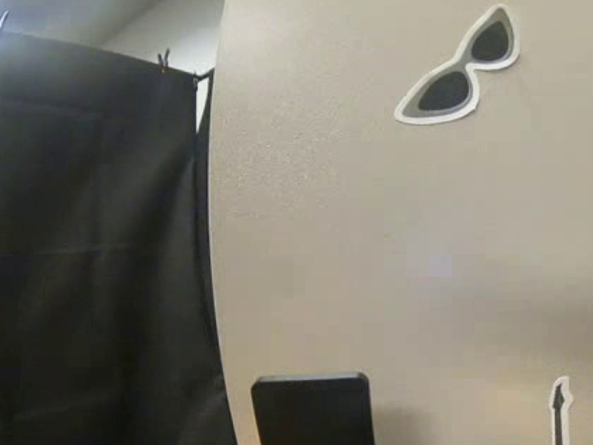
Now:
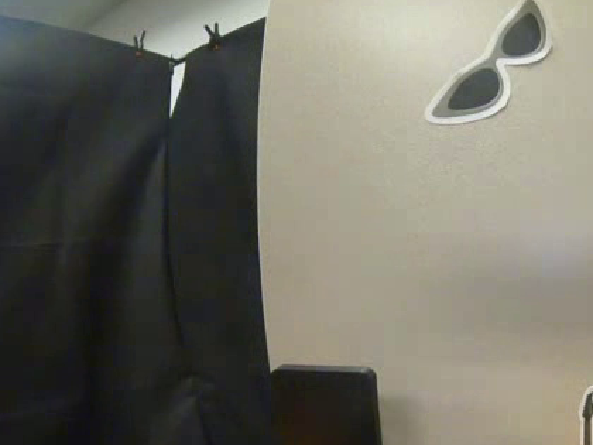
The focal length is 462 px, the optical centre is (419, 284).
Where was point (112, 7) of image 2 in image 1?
[129, 22]
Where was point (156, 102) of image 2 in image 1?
[183, 117]
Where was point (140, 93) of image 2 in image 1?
[168, 109]
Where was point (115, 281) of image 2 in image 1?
[149, 286]
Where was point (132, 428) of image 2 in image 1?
[165, 425]
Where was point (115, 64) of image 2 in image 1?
[142, 81]
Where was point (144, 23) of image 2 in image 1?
[166, 40]
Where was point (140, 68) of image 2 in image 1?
[166, 85]
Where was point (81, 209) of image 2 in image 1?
[115, 218]
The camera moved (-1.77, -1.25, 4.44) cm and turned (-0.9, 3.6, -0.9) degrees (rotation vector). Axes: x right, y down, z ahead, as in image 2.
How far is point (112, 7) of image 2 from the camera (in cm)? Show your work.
In image 1: (129, 22)
Lens distortion: too large to triangulate
Depth by eye: about 120.3 cm
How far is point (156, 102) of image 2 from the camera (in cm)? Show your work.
In image 1: (183, 117)
Lens distortion: too large to triangulate
Depth by eye: about 90.6 cm
